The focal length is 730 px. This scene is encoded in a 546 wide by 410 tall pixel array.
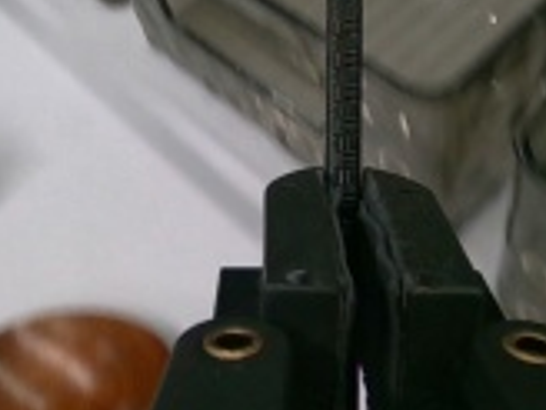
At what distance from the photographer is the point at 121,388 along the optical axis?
198 mm

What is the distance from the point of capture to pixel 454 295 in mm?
72

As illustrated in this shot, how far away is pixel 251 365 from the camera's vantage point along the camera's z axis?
6.7 centimetres

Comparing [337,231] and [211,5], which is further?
[211,5]

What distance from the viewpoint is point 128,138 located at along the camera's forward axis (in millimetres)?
266

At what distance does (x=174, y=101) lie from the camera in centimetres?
27.2

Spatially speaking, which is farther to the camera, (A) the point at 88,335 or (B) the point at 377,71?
(A) the point at 88,335

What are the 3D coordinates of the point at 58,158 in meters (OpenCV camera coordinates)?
(-0.080, -0.017, 0.268)

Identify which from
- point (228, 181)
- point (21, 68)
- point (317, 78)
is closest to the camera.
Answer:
point (317, 78)

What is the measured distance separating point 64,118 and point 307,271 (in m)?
0.221

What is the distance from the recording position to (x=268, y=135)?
254 mm

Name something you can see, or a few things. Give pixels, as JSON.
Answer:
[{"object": "chopstick", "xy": [347, 8]}]

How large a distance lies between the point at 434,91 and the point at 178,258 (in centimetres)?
10.9

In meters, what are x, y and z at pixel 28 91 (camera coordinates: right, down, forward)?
(-0.098, -0.046, 0.289)

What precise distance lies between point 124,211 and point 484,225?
4.67 inches

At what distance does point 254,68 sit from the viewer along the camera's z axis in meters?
0.221

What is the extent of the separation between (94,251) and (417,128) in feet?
0.402

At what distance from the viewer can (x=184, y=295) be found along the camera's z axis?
0.229 m
